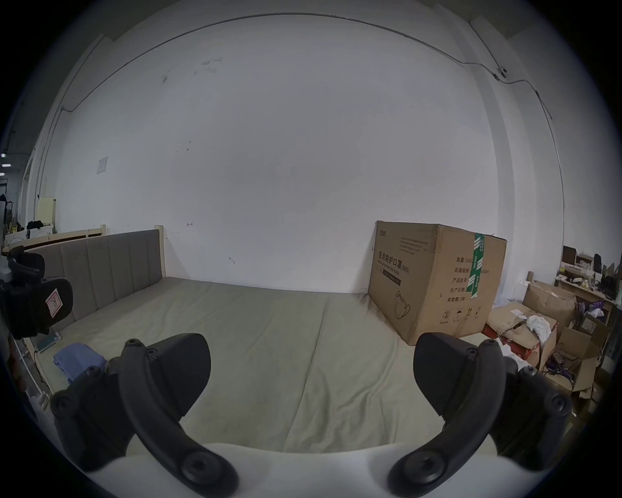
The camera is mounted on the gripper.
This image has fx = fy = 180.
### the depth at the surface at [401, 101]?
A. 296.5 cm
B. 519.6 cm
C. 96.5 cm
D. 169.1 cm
C. 96.5 cm

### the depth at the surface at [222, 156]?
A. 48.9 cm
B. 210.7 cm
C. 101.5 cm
C. 101.5 cm

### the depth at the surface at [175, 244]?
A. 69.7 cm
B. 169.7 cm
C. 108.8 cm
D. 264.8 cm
C. 108.8 cm

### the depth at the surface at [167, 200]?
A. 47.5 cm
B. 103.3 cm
B. 103.3 cm

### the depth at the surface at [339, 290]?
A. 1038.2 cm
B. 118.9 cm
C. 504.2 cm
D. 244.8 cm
B. 118.9 cm

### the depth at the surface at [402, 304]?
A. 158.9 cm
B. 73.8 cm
B. 73.8 cm

